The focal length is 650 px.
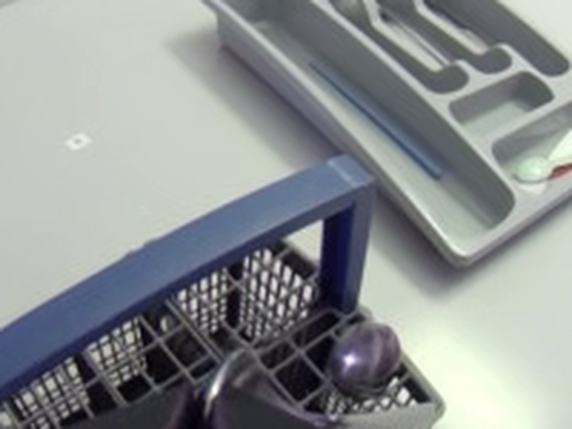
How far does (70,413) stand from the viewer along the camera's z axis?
243 mm

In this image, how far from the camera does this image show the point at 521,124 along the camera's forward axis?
0.523 meters

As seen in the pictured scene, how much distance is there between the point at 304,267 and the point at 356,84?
32.2 cm

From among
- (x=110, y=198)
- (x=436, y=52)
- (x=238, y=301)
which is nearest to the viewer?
(x=238, y=301)

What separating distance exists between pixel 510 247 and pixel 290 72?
0.733ft

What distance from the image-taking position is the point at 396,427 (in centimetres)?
26.0

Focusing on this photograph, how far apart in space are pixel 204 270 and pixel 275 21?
0.504m

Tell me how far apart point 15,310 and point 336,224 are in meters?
0.268

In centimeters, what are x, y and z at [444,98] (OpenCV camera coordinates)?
(13.3, -9.6, 52.4)

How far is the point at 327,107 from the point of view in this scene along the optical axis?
49.7 cm

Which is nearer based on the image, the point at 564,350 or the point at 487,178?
the point at 564,350

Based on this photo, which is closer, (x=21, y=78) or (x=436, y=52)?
(x=21, y=78)

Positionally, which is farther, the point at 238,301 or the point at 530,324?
the point at 530,324

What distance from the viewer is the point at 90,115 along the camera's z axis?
0.545 m

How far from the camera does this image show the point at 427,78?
0.592 meters

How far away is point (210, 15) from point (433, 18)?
23.5cm

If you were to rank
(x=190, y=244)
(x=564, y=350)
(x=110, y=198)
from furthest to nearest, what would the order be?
(x=110, y=198)
(x=564, y=350)
(x=190, y=244)

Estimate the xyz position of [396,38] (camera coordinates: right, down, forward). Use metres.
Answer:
(0.111, -0.173, 0.619)

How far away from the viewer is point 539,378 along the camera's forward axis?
1.353 feet

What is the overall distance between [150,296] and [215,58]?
18.46 inches

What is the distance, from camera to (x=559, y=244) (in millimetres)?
492

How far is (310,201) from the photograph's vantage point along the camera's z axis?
0.696ft

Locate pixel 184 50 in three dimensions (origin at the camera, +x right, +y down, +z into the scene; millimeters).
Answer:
(-98, -162, 618)
